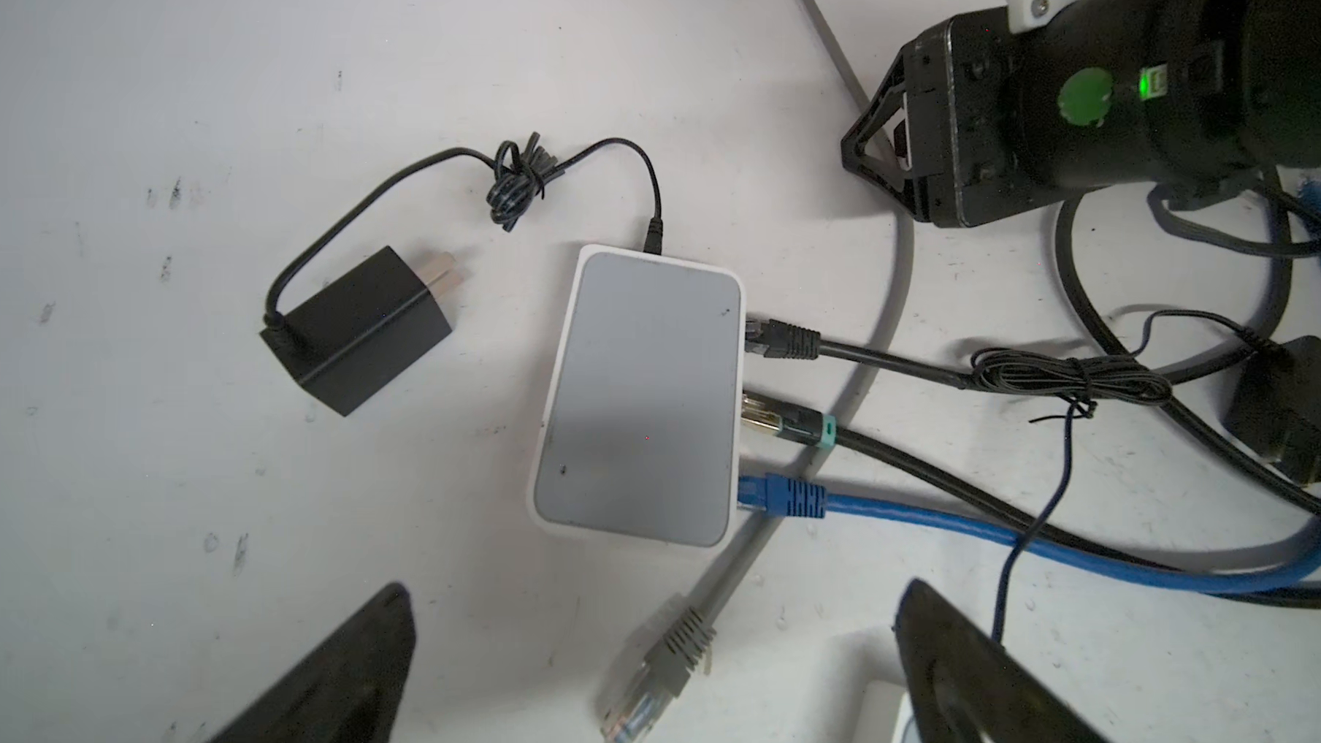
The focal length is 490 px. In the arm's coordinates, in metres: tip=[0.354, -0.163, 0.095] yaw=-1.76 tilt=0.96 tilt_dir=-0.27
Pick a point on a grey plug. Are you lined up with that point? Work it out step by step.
Grey plug: pixel (656, 676)
Spot straight below the gripper: (619, 606)
Offset right in the picture ~ 0.012 m
Offset up in the picture ~ -0.018 m
Picture right, in the arm's axes = (cos(yaw), sin(yaw)) = (cos(-1.76), sin(-1.76)) = (-0.188, -0.982)
Picture up, in the arm's axes = (-sin(yaw), cos(yaw)) = (0.982, -0.188)
Move = offset right * picture right + offset up * picture up = 0.012 * (-0.188, -0.982) + (-0.018) * (0.982, -0.188) = (-0.020, -0.008) m
Target = tip + move = (0.354, -0.163) + (-0.020, -0.008) = (0.334, -0.171) m
Length of the move = sqrt((-0.020)**2 + (-0.008)**2) = 0.022 m
Lined up (within 0.02 m)? 0.022 >= 0.02, so no
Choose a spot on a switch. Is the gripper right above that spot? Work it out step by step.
Switch: pixel (637, 395)
Spot straight below the gripper: (619, 606)
Offset right in the picture ~ 0.004 m
Offset up in the picture ~ 0.063 m
Picture right, in the arm's axes = (cos(yaw), sin(yaw)) = (cos(-1.76), sin(-1.76)) = (-0.188, -0.982)
Picture up, in the arm's axes = (-sin(yaw), cos(yaw)) = (0.982, -0.188)
Move = offset right * picture right + offset up * picture up = 0.004 * (-0.188, -0.982) + 0.063 * (0.982, -0.188) = (0.061, -0.016) m
Target = tip + move = (0.354, -0.163) + (0.061, -0.016) = (0.415, -0.179) m
Length of the move = sqrt(0.061**2 + (-0.016)**2) = 0.063 m
Lined up (within 0.02 m)? 0.063 >= 0.02, so no
